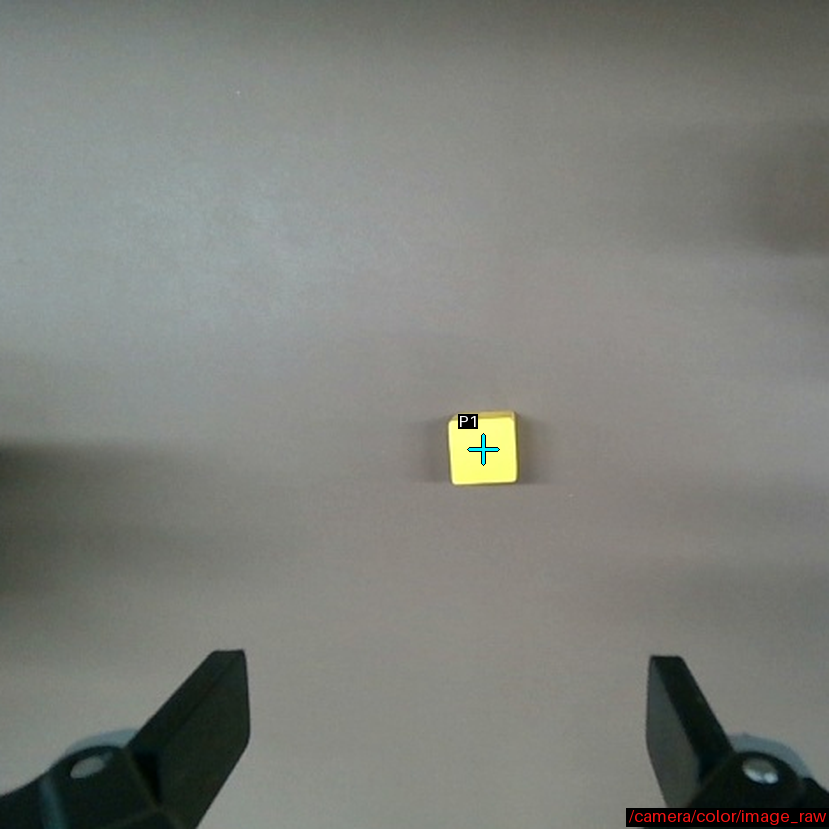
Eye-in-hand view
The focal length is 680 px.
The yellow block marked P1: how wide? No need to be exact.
Approx. 5 centimeters

